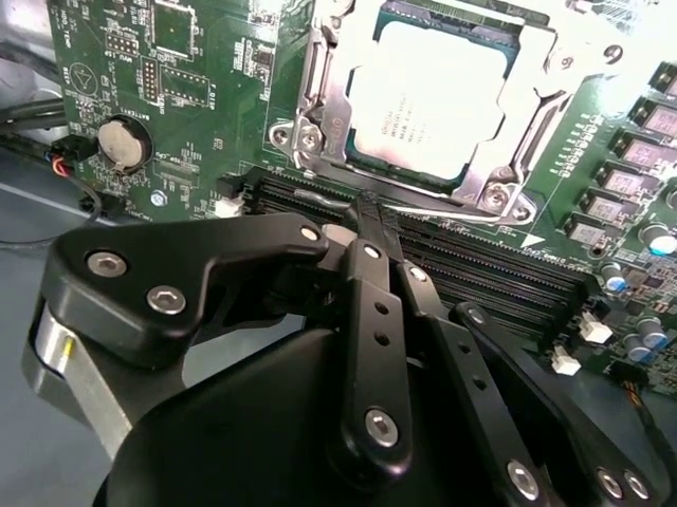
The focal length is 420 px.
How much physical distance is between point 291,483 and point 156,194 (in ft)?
0.528

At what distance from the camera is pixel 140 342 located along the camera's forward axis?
65mm

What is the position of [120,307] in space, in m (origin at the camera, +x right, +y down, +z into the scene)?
(-0.034, 0.009, 0.065)

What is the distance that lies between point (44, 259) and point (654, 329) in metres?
0.245

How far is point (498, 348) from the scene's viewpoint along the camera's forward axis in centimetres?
10.5

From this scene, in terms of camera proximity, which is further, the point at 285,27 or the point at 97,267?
the point at 285,27

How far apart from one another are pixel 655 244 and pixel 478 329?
3.11 inches

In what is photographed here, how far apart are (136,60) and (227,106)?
0.038 metres

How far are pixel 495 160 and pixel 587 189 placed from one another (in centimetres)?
3.5

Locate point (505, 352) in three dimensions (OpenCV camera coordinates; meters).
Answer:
(0.042, 0.025, 0.105)

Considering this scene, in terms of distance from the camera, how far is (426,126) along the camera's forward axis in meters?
0.137

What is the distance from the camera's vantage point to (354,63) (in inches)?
5.22

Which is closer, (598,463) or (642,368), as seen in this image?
(598,463)

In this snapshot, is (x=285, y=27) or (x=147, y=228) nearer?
(x=147, y=228)

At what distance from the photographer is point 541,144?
0.442ft

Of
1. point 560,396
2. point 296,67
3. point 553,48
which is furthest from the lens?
point 296,67

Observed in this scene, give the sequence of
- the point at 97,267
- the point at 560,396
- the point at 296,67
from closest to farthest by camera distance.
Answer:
the point at 97,267 < the point at 560,396 < the point at 296,67

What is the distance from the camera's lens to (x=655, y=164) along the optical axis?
132 millimetres

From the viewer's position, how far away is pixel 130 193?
0.193m

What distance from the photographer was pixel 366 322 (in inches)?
3.34

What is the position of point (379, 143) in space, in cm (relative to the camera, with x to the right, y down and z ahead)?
(1.5, -3.7, 14.4)

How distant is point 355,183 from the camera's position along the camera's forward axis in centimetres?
15.9
